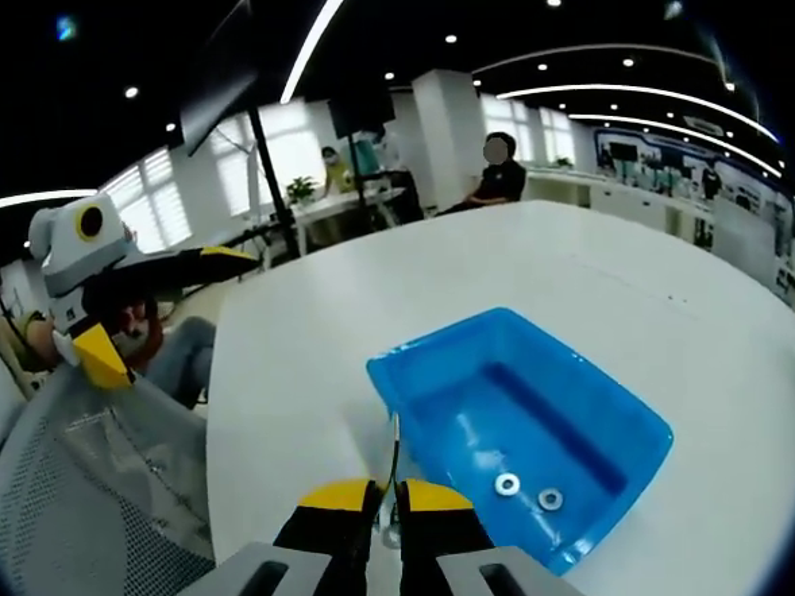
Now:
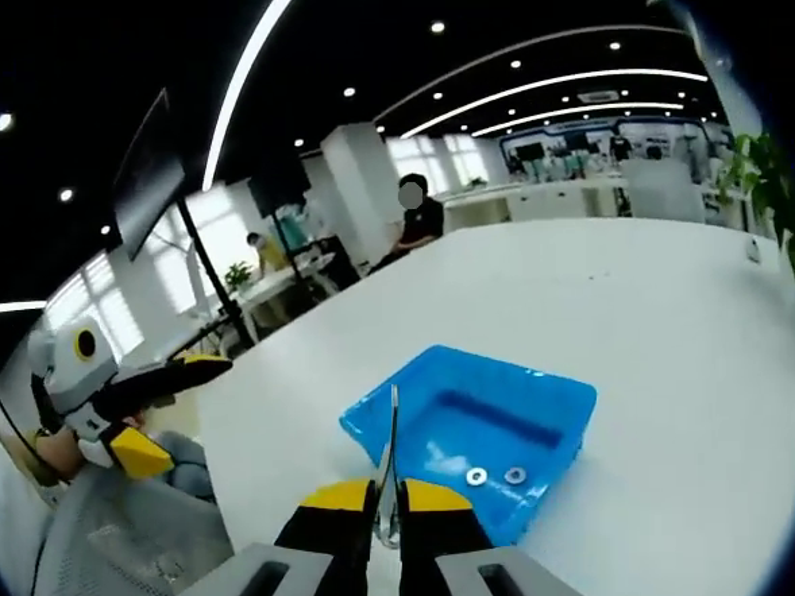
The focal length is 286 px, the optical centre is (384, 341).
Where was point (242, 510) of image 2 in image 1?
[230, 436]
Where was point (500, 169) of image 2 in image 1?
[589, 157]
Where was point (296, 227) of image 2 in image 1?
[370, 153]
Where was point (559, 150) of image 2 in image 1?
[652, 161]
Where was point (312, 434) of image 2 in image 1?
[332, 370]
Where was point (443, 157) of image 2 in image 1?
[535, 128]
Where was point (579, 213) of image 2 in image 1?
[660, 227]
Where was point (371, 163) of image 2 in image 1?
[461, 113]
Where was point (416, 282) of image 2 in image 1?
[486, 237]
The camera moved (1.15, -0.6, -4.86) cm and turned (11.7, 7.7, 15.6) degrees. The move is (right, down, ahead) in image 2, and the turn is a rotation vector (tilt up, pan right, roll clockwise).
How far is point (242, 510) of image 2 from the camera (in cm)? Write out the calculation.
In image 1: (230, 436)
Lens distortion: too large to triangulate
Depth by eye ≈ 22.9 cm
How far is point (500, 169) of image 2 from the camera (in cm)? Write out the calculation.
In image 1: (589, 157)
Lens distortion: too large to triangulate
Depth by eye ≈ 549.2 cm
